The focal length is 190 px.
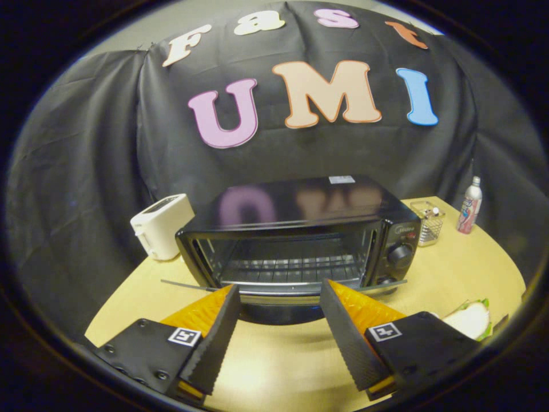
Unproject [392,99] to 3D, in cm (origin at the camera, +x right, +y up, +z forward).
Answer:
(43.2, 47.1, 48.7)

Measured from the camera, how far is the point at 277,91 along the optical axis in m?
0.551

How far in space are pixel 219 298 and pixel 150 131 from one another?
92.7cm

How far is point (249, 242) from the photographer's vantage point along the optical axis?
1.397ft

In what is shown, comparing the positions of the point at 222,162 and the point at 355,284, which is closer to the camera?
the point at 355,284

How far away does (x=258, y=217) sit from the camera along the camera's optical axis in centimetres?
23.8

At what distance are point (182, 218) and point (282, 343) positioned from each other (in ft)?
1.587

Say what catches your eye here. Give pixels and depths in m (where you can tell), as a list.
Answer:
- rack [287, 266]: 0.334 m
- table [462, 269]
- toaster oven [296, 242]: 0.412 m

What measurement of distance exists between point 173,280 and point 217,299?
0.373 metres

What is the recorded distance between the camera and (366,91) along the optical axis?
0.492m

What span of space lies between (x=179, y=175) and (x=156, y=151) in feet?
0.631

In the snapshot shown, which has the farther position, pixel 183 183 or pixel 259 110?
pixel 183 183

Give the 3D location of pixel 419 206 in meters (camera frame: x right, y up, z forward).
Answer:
(0.388, 0.004, 0.395)

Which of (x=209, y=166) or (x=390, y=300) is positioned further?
(x=209, y=166)

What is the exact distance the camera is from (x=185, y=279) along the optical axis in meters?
0.388

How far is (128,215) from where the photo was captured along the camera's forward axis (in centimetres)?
69.8

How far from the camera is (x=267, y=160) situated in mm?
687

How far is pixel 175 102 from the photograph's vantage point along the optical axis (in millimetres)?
617
